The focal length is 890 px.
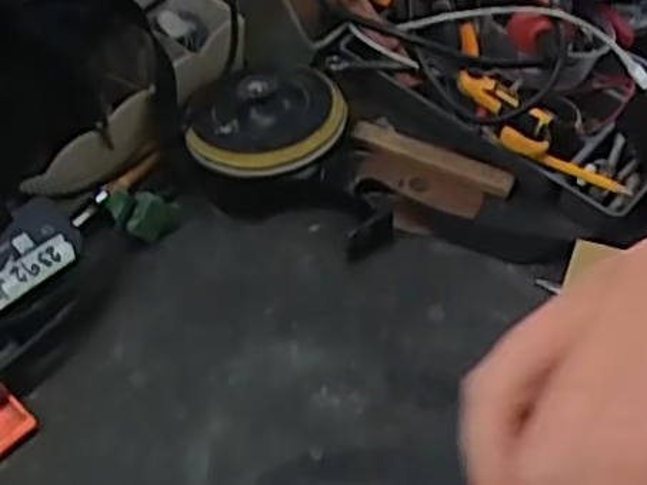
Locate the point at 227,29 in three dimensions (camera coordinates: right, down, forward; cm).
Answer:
(-7.2, -16.0, 66.6)

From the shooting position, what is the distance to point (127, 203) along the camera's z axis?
0.62 meters

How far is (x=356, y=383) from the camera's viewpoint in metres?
0.57

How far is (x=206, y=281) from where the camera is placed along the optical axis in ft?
2.01

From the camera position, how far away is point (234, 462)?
53.6 cm

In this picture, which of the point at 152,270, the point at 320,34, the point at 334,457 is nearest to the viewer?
the point at 334,457

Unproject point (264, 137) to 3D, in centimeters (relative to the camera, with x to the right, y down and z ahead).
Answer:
(-4.2, -7.5, 63.0)

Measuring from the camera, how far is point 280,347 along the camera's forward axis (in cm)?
59.1

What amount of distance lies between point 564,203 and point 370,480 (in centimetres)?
26.3

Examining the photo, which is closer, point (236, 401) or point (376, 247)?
point (236, 401)

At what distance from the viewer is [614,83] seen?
0.71 metres

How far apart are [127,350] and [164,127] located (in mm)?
172

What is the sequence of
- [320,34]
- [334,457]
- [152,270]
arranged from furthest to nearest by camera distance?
[320,34] > [152,270] > [334,457]

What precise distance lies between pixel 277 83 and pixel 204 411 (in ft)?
0.83

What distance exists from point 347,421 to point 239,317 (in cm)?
10.6

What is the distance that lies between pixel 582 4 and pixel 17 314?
0.52 metres

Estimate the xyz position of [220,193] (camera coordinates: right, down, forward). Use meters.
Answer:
(-0.075, -0.036, 0.650)

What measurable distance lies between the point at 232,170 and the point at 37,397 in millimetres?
205

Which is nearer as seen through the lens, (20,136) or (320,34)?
(20,136)

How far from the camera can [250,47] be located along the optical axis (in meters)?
0.77

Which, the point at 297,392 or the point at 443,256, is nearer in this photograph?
the point at 297,392

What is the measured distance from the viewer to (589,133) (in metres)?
0.68

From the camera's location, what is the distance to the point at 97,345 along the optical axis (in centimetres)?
57.6
